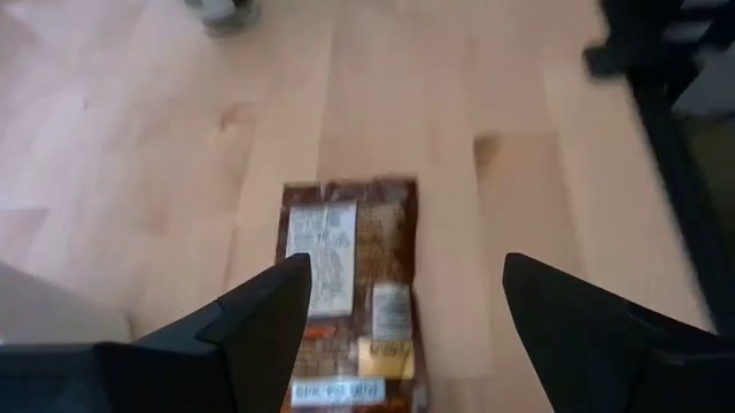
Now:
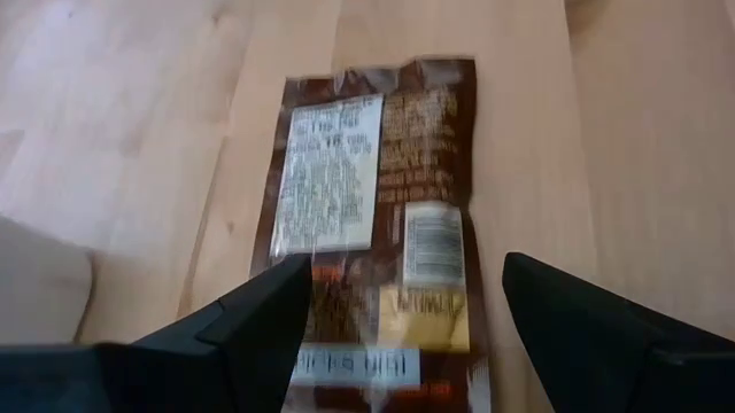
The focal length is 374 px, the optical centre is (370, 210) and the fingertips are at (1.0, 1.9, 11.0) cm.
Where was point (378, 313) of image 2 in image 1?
[356, 357]
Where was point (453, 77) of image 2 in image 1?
[402, 194]
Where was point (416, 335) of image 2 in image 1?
[382, 369]
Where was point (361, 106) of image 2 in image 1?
[341, 211]
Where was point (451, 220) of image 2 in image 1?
[403, 295]
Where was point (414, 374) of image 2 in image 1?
[380, 394]
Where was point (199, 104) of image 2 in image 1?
[212, 197]
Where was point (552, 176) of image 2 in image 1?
[464, 267]
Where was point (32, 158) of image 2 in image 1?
[61, 233]
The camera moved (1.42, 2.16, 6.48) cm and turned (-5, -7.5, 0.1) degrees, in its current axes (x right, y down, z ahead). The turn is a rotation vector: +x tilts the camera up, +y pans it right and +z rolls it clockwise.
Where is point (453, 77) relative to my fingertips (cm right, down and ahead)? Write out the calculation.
In image 1: (402, 194)
Lens distortion: small
Without the rotation = (402, 194) rotated by (5, 7.5, -0.1) degrees = (453, 160)
Disparity in y = 160 − 77 = 83 px
Pixels from centre = 160 − 210 = -50 px
Depth = (focal length × move down − pixels from centre × move ahead) / disparity = (374 × 2.16 − (-50) × 6.48) / 83 = (807.84 − (-324)) / 83 = 1131.84 / 83 = 13.6 cm
Right of the camera = (x − centre x) × depth / focal length = (453 − 370) × 13.6 / 374 = 3.0 cm
Down from the camera = (y − centre y) × depth / focal length = (77 − 210) × 13.6 / 374 = -4.8 cm
Offset = (right, down, depth) − fingertips = (3.0, -4.8, 13.6) − (1.0, 1.9, 11.0) = (2.0, -6.7, 2.6) cm
Between the fingers? no
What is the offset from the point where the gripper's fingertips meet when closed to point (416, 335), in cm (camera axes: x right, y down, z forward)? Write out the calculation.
In image 1: (382, 369)
Lens distortion: small
Without the rotation = (382, 369) rotated by (5, 7.5, -0.1) degrees = (431, 333)
Disparity in x = 431 − 416 = 15 px
Pixels from centre = 431 − 370 = 61 px
Depth = (focal length × move right − pixels from centre × move ahead) / disparity = (374 × 1.42 − 61 × 6.48) / 15 = (531.08 − 395.28) / 15 = 135.8 / 15 = 9.1 cm
Right of the camera = (x − centre x) × depth / focal length = (416 − 370) × 9.1 / 374 = 1.1 cm
Down from the camera = (y − centre y) × depth / focal length = (335 − 210) × 9.1 / 374 = 3.0 cm
Offset = (right, down, depth) − fingertips = (1.1, 3.0, 9.1) − (1.0, 1.9, 11.0) = (0.1, 1.1, -1.9) cm
Between the fingers? yes
